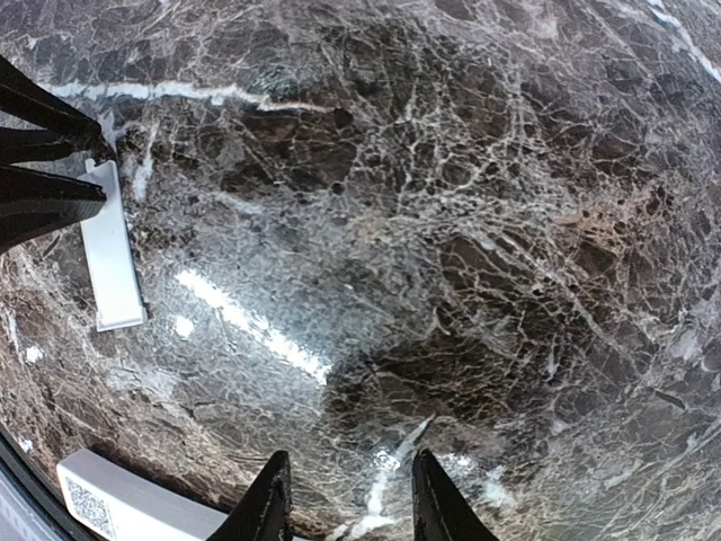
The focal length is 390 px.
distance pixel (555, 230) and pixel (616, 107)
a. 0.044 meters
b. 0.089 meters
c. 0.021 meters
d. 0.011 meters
a
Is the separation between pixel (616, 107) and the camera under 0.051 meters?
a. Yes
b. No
b
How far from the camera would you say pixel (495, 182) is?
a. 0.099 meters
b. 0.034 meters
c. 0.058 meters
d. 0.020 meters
a
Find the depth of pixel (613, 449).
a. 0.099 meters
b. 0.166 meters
a
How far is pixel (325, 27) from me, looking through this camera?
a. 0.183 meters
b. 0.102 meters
b
